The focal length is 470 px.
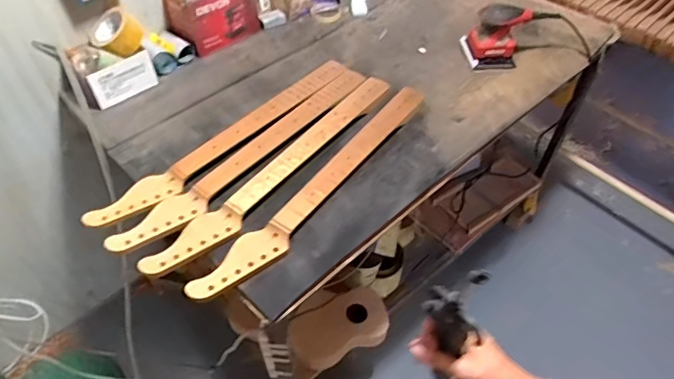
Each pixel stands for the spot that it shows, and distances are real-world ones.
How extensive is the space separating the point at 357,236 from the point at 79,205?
865mm

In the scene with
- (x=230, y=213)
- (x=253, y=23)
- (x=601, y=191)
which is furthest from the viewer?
(x=601, y=191)

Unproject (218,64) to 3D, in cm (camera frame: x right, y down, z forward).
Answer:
(-29.2, -30.8, 113.3)

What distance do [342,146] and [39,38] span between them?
687mm

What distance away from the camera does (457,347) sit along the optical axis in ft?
1.87

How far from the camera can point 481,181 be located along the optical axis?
5.154ft

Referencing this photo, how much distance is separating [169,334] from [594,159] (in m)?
1.95

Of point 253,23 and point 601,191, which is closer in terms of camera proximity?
point 253,23

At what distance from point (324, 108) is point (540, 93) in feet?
1.65

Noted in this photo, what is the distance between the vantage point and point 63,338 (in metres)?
1.38

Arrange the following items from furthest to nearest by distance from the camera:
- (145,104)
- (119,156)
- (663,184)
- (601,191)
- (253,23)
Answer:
(663,184) → (601,191) → (253,23) → (145,104) → (119,156)

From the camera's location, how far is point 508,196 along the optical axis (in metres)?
1.57

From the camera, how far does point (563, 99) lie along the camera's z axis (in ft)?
4.32

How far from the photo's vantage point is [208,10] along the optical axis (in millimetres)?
1093

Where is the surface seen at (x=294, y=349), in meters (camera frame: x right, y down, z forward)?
(-0.114, 0.420, 1.235)

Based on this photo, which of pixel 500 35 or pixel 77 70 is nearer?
pixel 77 70

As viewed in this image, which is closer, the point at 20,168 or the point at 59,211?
the point at 20,168

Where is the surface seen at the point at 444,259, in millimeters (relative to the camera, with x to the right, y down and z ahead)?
(345, 225, 1535)

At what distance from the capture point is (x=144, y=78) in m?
1.05

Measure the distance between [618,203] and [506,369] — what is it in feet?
5.38

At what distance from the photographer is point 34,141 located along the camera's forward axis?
1.11 m

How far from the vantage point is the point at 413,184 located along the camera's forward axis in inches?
35.52

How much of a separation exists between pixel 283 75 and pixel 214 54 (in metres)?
0.19
